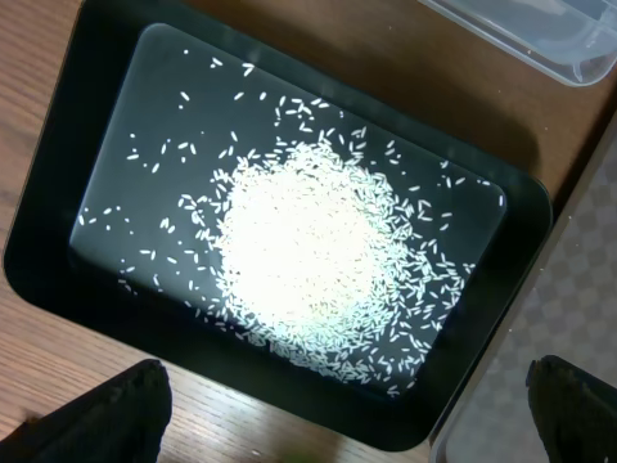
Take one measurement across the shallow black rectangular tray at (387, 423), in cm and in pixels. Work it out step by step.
True size ~ 27.6 cm
Edges: (44, 127), (499, 319)
Apparent size = sqrt((499 - 44)**2 + (319 - 127)**2) = 494 px
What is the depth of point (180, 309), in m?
0.279
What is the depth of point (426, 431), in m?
0.257
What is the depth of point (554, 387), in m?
0.086
